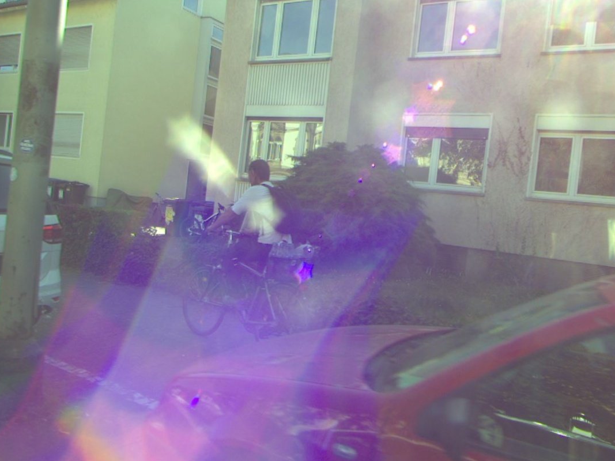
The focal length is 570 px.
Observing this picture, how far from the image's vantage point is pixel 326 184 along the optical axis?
448 inches

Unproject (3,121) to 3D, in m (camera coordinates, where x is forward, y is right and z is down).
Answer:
(24.49, -12.84, -4.46)

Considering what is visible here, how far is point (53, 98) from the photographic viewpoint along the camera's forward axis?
363 centimetres

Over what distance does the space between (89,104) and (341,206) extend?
44.6 feet

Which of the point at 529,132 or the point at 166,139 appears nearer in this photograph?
the point at 529,132

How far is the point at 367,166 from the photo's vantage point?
11885 mm

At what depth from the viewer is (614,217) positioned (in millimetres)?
11444

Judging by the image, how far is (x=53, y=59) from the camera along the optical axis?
11.8 ft

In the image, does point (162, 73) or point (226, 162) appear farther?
point (162, 73)

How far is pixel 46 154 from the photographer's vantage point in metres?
3.63

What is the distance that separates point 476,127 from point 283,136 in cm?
837

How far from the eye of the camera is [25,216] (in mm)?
3564

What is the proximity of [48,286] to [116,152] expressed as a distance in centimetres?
1711

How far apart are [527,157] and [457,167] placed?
639cm

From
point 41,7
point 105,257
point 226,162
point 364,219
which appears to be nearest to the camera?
point 41,7

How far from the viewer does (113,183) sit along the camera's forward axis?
21.1 meters

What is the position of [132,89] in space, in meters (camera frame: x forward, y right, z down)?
(21.31, -6.48, -5.07)

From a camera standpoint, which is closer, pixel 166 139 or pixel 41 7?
pixel 41 7

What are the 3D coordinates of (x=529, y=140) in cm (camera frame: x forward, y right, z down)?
(1240, 492, -192)

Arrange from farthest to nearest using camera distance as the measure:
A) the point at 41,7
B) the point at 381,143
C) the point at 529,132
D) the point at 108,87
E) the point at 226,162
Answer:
the point at 108,87
the point at 226,162
the point at 381,143
the point at 529,132
the point at 41,7

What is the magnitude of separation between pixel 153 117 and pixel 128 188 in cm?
281

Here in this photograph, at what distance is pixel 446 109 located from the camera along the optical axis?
44.2ft

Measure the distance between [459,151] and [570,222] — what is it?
7279 millimetres
